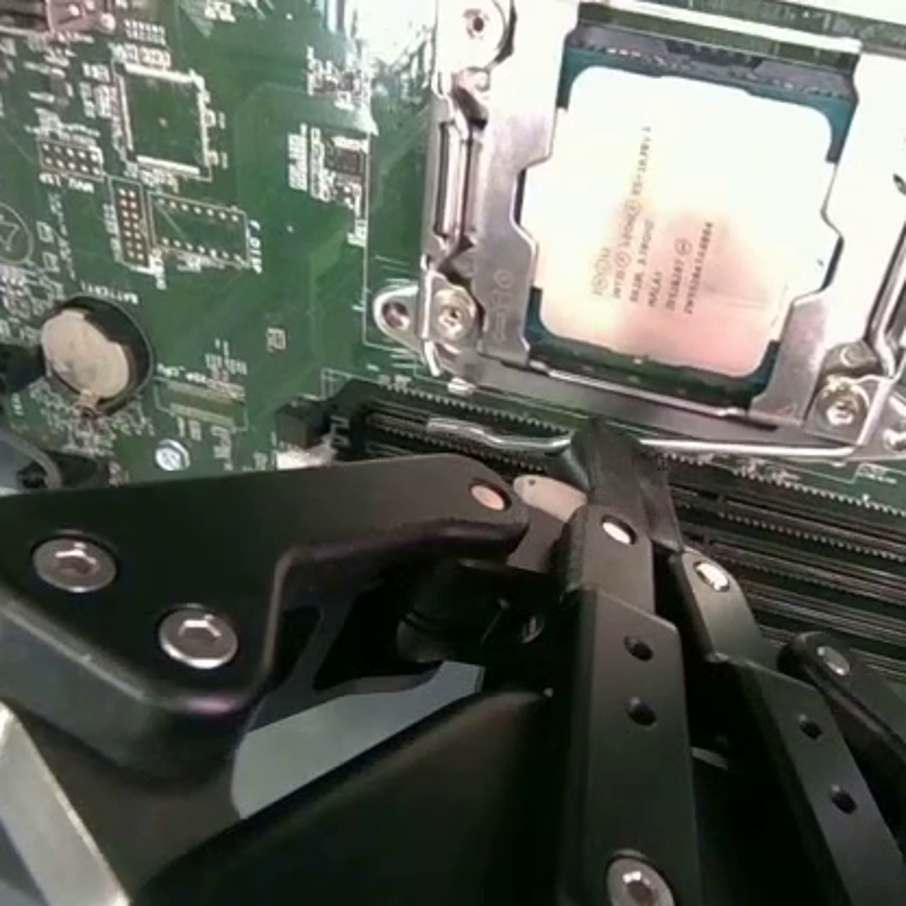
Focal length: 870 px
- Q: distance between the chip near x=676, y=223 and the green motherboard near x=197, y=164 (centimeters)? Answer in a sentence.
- Taking depth into account, the chip near x=676, y=223 and the green motherboard near x=197, y=164 are 8.9 centimeters apart.
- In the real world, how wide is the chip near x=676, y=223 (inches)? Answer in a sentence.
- The span of the chip near x=676, y=223 from edge to edge is 1.9 inches.
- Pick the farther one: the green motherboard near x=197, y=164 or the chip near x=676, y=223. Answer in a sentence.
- Seen from the camera, of the green motherboard near x=197, y=164 and the chip near x=676, y=223 the further one is the green motherboard.
